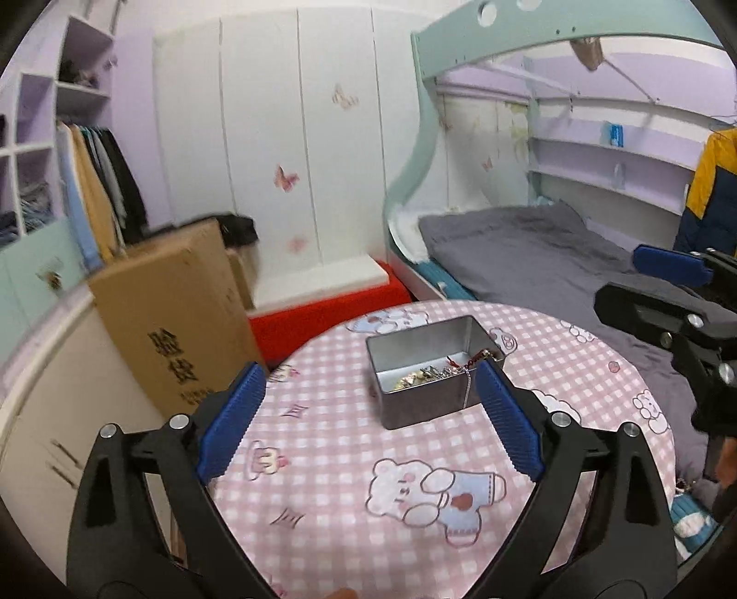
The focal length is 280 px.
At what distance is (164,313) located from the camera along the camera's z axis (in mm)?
670

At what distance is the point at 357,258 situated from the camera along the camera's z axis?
1.537 meters

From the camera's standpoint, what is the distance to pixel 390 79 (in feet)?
3.947

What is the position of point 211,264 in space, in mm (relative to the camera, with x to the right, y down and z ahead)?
(-476, -58, 757)

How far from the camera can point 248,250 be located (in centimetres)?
125.6

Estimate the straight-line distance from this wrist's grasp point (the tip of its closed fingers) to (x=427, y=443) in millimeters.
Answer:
199

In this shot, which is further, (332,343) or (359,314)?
(359,314)

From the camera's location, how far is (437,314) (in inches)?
18.42

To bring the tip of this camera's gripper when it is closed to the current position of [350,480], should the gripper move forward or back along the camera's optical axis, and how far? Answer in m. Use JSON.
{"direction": "forward", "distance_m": 0.101}

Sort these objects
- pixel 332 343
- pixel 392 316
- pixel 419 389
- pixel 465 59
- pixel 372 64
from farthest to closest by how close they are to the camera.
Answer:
pixel 372 64, pixel 465 59, pixel 392 316, pixel 332 343, pixel 419 389

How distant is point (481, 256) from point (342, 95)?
1014mm

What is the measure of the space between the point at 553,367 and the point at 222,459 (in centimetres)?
39.9

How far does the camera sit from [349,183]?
1.396m

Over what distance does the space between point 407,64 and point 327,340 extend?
1.491 meters

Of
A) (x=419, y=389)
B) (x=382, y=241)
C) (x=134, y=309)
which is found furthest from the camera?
(x=382, y=241)

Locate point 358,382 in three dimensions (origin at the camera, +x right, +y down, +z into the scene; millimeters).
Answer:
(-16, 129, 357)

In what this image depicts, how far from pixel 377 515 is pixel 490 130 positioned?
6.161 ft

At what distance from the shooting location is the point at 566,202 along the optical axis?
153.0 centimetres

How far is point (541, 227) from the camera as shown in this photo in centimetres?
128.9

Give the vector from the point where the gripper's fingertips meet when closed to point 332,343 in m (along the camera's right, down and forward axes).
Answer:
(-0.058, 0.058, 0.301)

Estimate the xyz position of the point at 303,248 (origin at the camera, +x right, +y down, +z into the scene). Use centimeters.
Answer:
(-35.3, -18.7, 146.4)

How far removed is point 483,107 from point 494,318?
5.099 ft

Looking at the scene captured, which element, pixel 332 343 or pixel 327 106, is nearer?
pixel 332 343

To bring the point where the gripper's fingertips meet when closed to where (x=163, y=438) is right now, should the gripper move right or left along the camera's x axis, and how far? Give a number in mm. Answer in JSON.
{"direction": "left", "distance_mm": 59}

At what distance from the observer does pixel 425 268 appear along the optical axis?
126.1 centimetres

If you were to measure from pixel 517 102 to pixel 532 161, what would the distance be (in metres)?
0.441

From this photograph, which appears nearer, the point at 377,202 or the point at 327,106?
the point at 327,106
